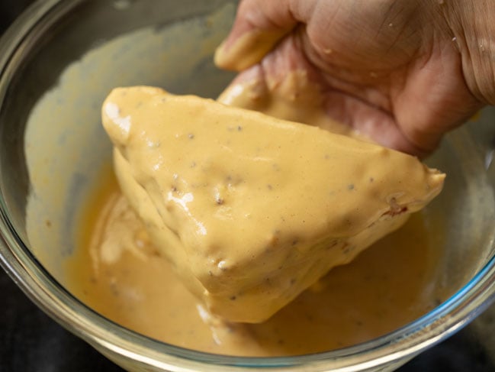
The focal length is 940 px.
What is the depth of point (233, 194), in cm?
36.2
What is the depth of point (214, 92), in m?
0.502
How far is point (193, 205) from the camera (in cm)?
35.9
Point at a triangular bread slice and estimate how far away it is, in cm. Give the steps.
Position in the image: (255, 195)
Opposite edges: (116, 163), (397, 227)
Size in pixels = sqrt((397 - 116)^2 + (227 - 163)^2) = 288 px
Actual size: about 11.3 cm
Depth = focal length * actual size / size in pixels = 940 * 11.3 / 288 = 36.9 cm
